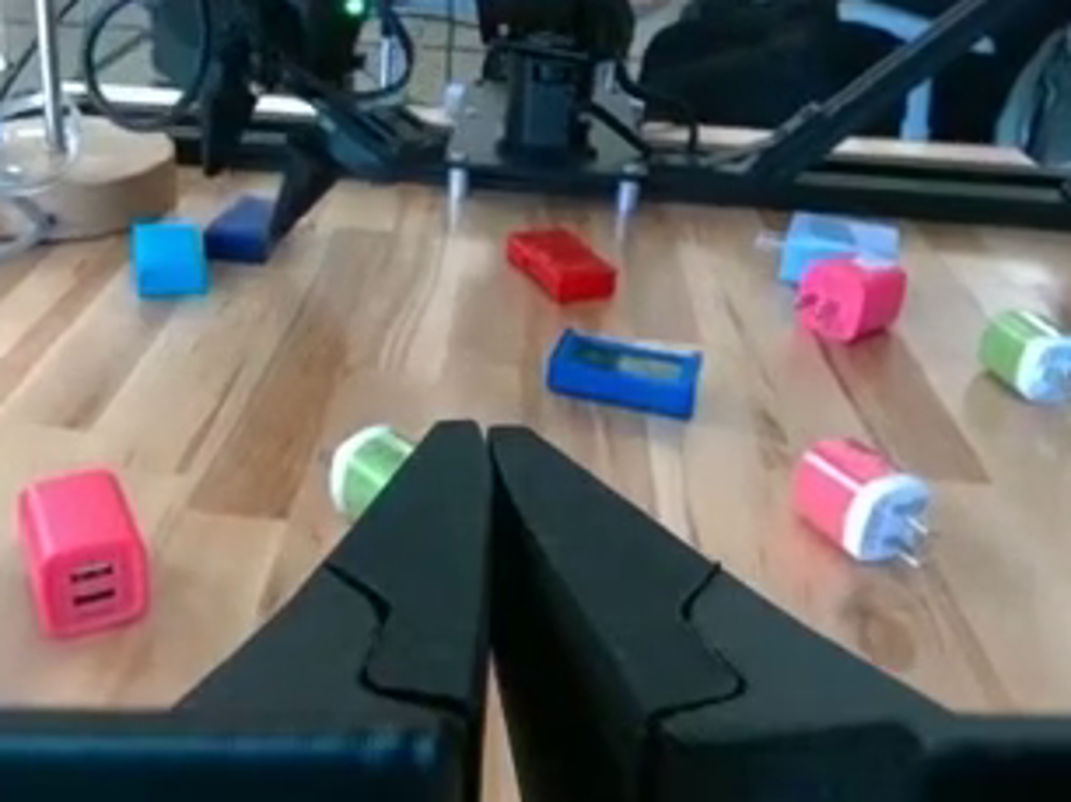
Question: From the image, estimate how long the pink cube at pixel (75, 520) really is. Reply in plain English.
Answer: Roughly 0.048 m at its longest.

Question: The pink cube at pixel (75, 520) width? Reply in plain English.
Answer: My estimate is 0.032 m.

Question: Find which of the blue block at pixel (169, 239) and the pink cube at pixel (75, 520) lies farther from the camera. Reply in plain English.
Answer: The blue block, I'd say.

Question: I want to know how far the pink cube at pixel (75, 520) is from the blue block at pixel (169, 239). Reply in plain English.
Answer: I get 0.262 m.

